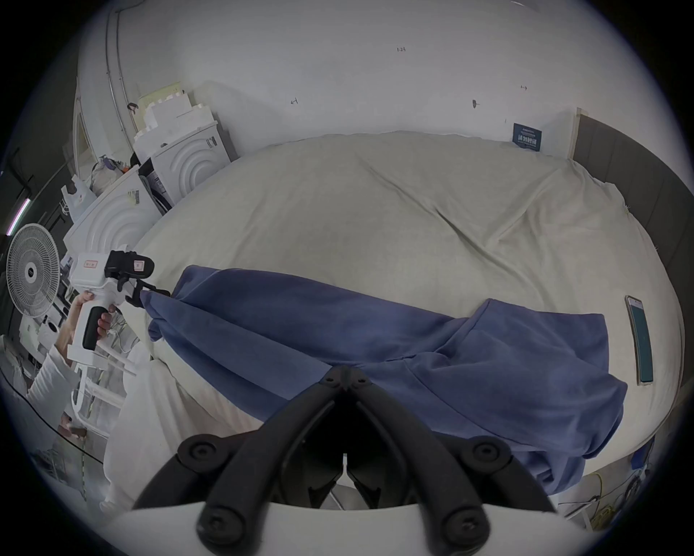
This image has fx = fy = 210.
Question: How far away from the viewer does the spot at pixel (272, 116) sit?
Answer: 99.5 cm

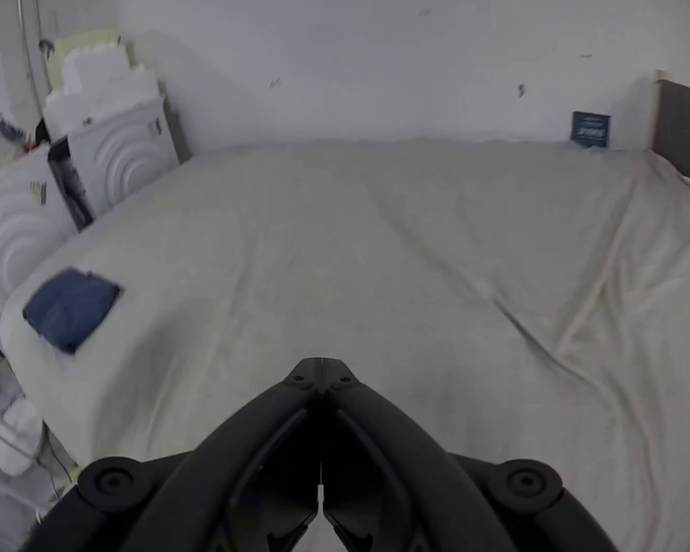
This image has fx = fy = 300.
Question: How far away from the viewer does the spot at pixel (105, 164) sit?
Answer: 89.6 cm

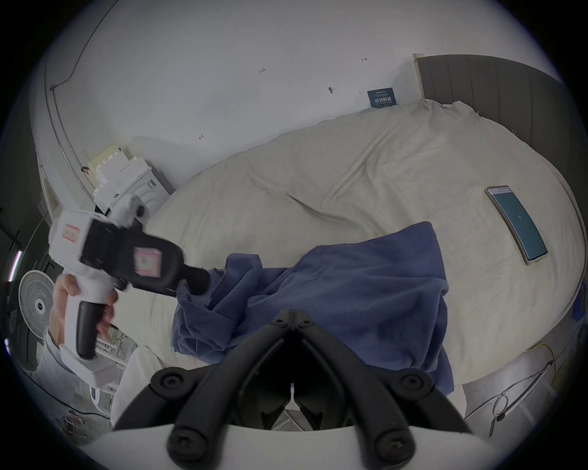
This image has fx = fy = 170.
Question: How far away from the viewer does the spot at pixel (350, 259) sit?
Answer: 19.3 cm

